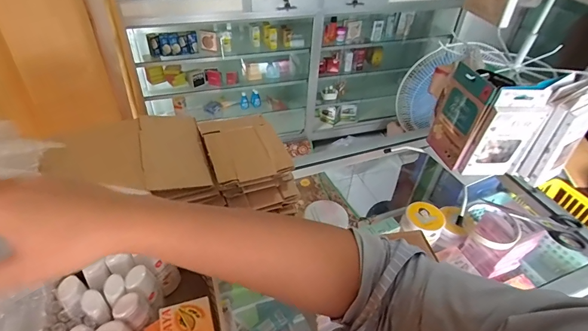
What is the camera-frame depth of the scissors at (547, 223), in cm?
56.9
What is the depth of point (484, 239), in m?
0.539
